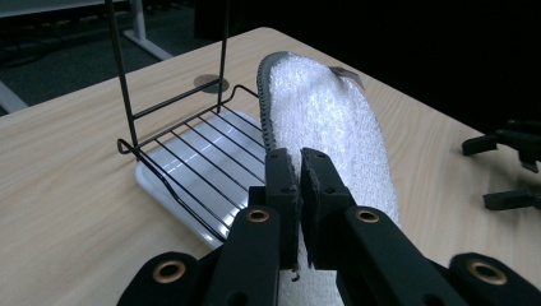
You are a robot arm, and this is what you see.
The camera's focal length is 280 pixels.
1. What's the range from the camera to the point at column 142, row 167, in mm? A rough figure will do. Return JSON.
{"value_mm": 243}
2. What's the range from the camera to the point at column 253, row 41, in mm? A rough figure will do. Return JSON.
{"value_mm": 515}
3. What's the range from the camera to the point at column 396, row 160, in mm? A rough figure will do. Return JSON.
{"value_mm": 361}
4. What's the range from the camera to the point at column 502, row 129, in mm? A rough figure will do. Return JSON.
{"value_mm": 377}
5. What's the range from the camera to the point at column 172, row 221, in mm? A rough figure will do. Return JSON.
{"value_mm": 239}
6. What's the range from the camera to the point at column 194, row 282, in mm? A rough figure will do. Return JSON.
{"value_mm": 53}
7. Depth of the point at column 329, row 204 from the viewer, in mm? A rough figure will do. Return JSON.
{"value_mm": 78}
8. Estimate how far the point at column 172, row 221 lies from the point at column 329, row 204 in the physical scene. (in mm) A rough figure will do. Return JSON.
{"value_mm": 195}
